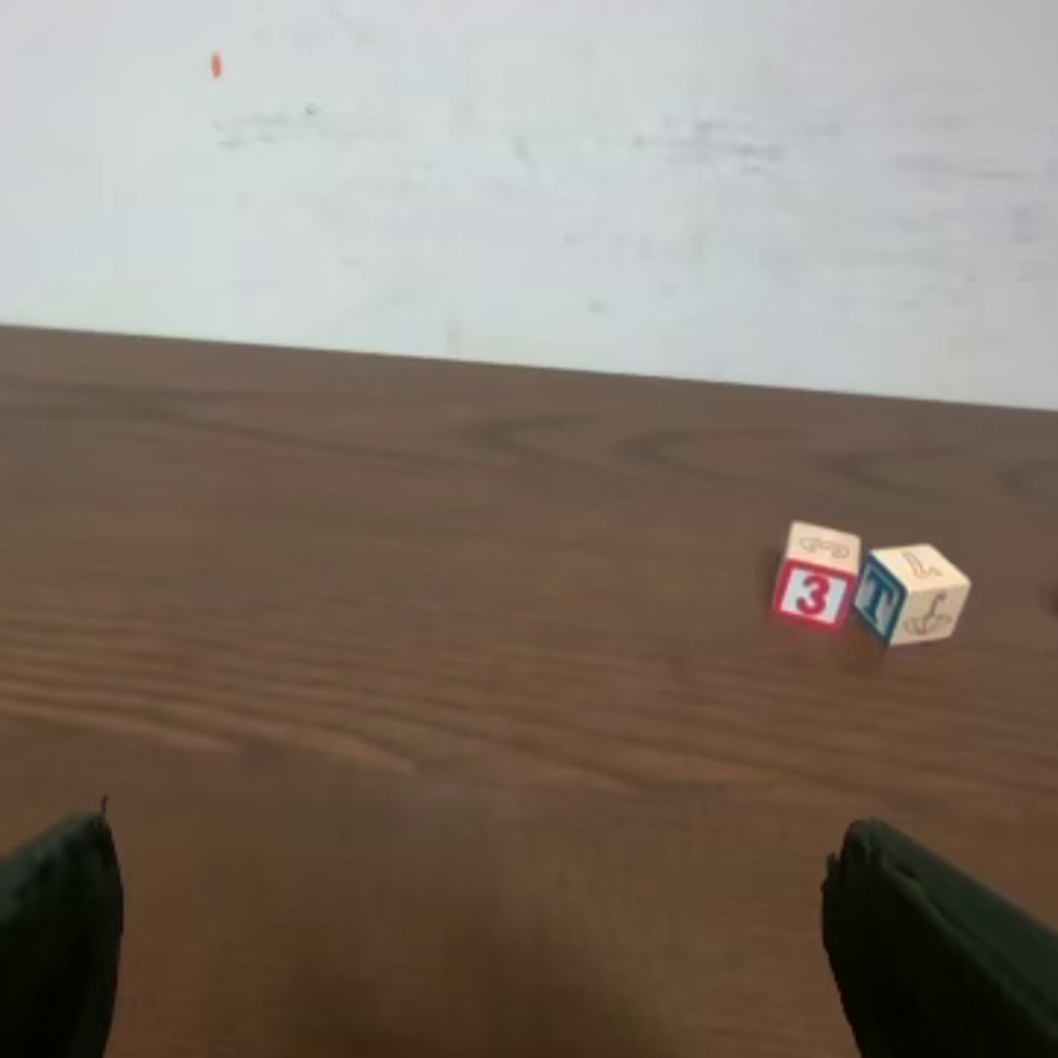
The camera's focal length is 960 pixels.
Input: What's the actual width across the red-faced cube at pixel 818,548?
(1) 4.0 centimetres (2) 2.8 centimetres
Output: (2) 2.8 centimetres
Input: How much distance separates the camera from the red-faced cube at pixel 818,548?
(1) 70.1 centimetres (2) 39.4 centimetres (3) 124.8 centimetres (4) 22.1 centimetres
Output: (2) 39.4 centimetres
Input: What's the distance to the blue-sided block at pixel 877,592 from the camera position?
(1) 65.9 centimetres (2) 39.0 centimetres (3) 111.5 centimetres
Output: (2) 39.0 centimetres
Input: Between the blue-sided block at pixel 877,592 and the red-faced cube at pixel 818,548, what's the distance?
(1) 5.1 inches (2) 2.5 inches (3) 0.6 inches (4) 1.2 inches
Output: (4) 1.2 inches
